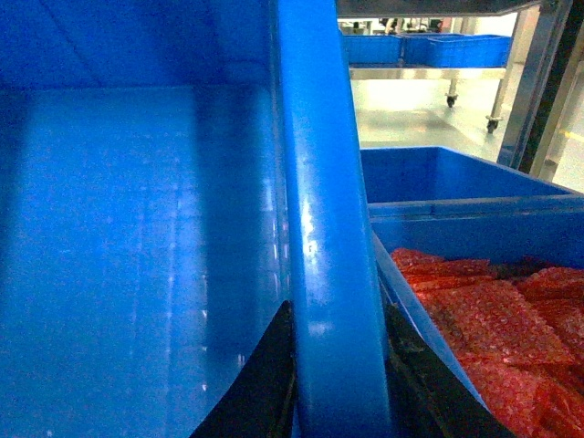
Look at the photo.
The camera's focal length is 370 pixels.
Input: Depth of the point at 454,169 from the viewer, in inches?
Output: 34.4 in.
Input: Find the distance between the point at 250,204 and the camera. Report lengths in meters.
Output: 0.242 m.
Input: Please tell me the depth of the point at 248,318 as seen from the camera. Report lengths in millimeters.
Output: 214 mm.
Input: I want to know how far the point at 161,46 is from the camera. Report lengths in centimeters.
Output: 24.1 cm.
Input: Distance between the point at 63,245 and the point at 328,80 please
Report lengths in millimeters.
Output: 221 mm.
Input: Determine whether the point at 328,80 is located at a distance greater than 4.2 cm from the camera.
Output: Yes.
